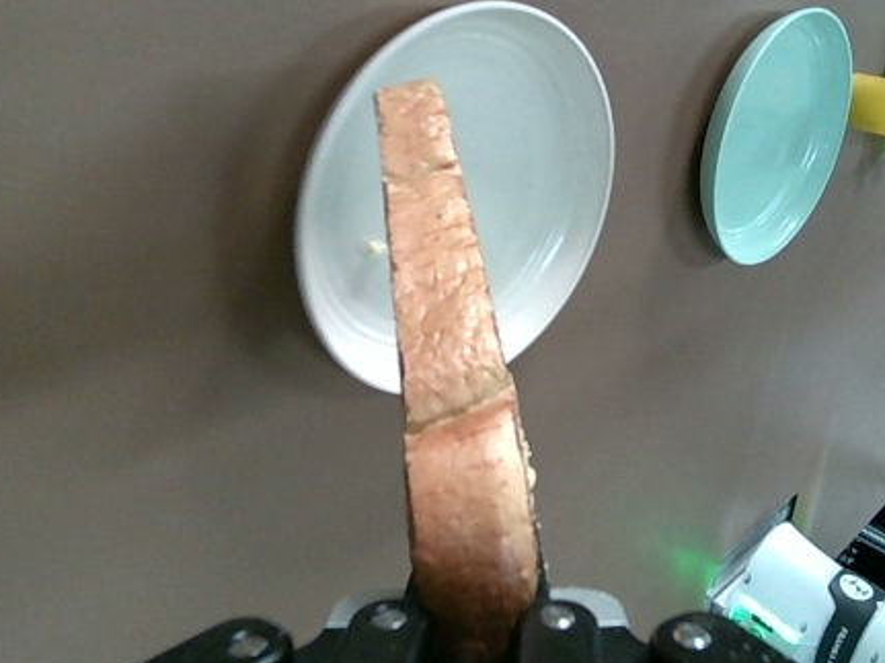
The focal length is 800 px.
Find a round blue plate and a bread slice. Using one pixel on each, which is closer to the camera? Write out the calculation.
Round blue plate: pixel (785, 101), depth ≈ 62.4 cm
Bread slice: pixel (475, 553), depth ≈ 11.5 cm
Comparison: 11.5 < 62.4
Closer: bread slice
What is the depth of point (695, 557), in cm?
84.0
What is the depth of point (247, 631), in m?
0.11
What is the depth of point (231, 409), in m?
0.36
